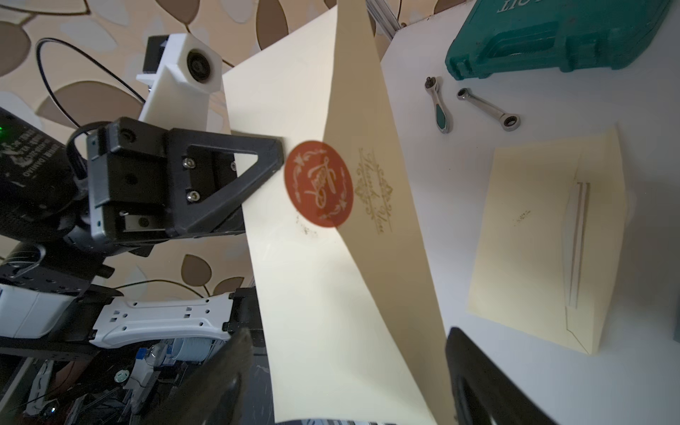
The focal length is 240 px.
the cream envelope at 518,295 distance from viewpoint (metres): 0.26
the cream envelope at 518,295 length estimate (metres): 0.21
